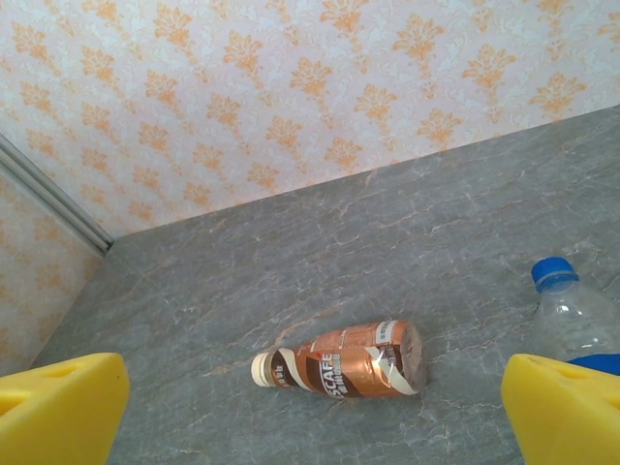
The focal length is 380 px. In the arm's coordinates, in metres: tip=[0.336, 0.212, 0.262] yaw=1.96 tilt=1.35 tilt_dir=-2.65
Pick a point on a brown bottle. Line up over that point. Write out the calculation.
Brown bottle: pixel (371, 360)
Going straight down, the gripper lands: below the picture
Gap right in the picture ≈ -0.035 m
Gap up in the picture ≈ 0.109 m
Picture right, in the arm's axes = (cos(yaw), sin(yaw)) = (cos(1.96), sin(1.96)) = (-0.379, 0.925)
Picture up, in the arm's axes = (-sin(yaw), cos(yaw)) = (-0.925, -0.379)
Move = gap right × picture right + gap up × picture up = -0.035 × (-0.379, 0.925) + 0.109 × (-0.925, -0.379) = (-0.088, -0.074) m
Goal = tip + move = (0.336, 0.212) + (-0.088, -0.074) = (0.248, 0.138) m
Distance to move = √((-0.088)² + (-0.074)²) = 0.115 m
Lined up already (within 0.02 m)? 0.115 ≥ 0.02, so no
